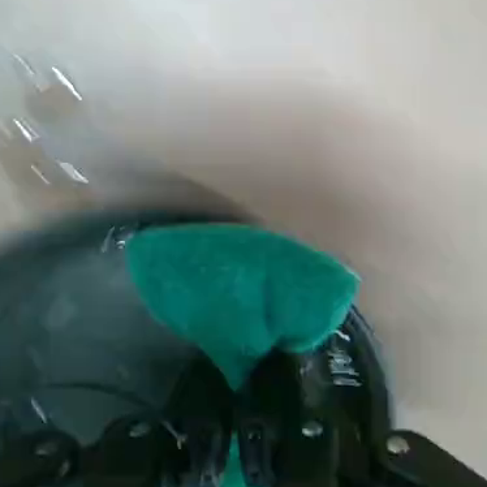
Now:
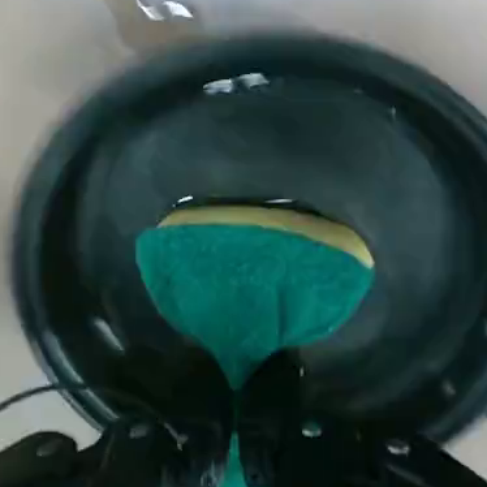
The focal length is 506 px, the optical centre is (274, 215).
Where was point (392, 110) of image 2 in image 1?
hidden
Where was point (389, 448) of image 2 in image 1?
on the gripper
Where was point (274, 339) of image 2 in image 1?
moved
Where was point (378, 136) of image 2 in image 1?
hidden
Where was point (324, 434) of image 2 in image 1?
on the gripper
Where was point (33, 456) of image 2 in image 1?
on the gripper
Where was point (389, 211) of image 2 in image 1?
hidden
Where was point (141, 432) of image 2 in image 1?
on the gripper
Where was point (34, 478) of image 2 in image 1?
on the gripper
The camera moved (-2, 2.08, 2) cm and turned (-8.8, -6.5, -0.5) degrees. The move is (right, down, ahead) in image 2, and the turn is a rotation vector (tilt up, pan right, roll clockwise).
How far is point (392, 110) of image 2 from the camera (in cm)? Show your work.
In image 1: hidden, so can't triangulate
Estimated depth ≈ 14.6 cm
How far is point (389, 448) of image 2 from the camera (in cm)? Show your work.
In image 1: it moves with the camera, so can't triangulate
Estimated depth ≈ 9.6 cm
